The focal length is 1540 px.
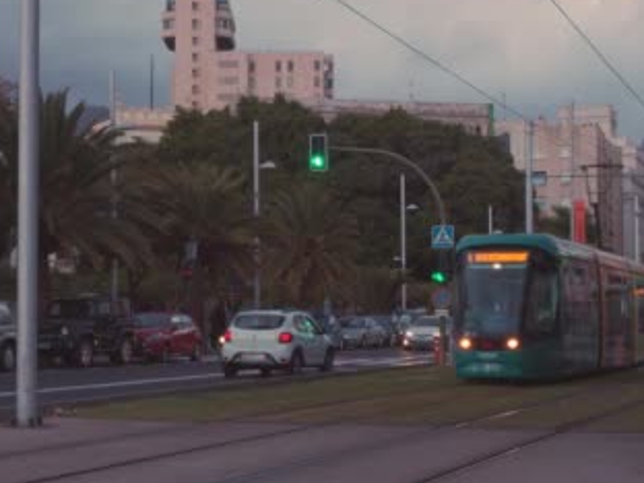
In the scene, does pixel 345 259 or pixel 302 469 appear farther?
pixel 345 259

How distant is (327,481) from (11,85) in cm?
4715

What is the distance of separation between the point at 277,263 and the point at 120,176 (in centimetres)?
2021

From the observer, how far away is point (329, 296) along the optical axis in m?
70.0

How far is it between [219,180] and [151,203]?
9.26 metres

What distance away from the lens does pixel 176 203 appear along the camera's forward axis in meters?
57.2

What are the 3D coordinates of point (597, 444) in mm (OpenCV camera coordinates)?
(3264, 2414, 18549)

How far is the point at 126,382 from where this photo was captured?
112 ft

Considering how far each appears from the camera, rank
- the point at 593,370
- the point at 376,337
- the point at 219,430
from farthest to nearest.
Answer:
1. the point at 376,337
2. the point at 593,370
3. the point at 219,430

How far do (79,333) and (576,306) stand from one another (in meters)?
16.2

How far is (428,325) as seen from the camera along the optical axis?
201ft

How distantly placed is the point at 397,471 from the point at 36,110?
8089mm

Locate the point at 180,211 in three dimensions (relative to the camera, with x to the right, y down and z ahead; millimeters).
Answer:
(-5307, -1124, 57683)

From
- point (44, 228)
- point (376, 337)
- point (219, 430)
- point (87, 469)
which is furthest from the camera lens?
point (376, 337)

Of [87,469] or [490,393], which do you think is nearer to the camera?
[87,469]

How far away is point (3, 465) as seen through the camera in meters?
15.8

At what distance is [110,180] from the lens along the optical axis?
47611 mm

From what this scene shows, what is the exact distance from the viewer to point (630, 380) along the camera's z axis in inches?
1374

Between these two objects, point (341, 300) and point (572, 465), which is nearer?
point (572, 465)

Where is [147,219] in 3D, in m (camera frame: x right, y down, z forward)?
(-5.43, -0.67, 47.78)

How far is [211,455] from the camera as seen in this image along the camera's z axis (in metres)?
17.0

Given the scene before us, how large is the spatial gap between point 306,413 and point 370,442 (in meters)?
4.66

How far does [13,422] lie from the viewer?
21.1 metres
